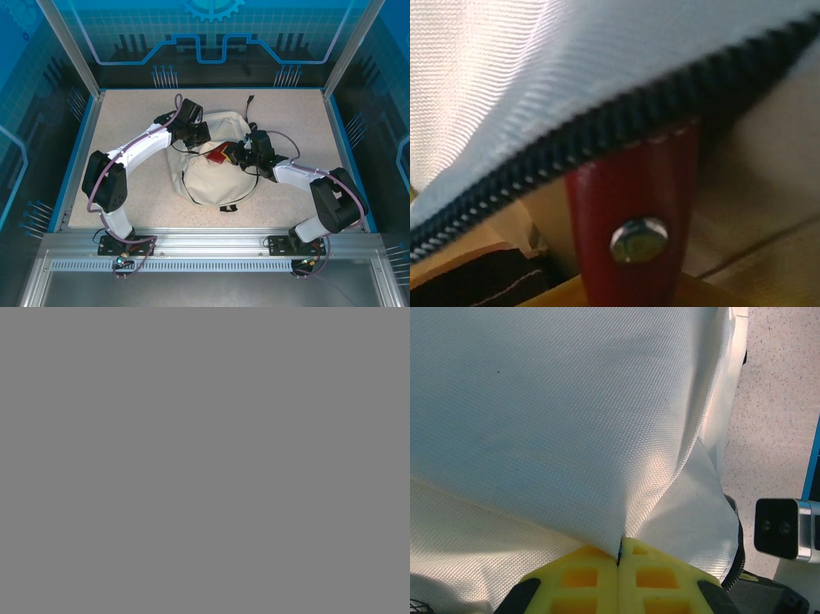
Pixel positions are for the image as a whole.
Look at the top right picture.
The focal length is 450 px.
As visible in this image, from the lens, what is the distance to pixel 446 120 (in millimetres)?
114

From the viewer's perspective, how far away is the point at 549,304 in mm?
77

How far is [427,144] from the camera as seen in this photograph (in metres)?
0.121

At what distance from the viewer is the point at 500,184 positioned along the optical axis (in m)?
0.059

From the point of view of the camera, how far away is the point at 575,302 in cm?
7.7

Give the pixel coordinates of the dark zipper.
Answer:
(602, 125)

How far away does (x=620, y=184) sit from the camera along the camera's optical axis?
52mm

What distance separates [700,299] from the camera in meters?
0.077

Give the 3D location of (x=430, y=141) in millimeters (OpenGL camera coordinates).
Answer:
(-49, 3, -120)

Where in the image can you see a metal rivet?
[640, 241]

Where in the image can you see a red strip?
(630, 217)

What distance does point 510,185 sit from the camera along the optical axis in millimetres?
59
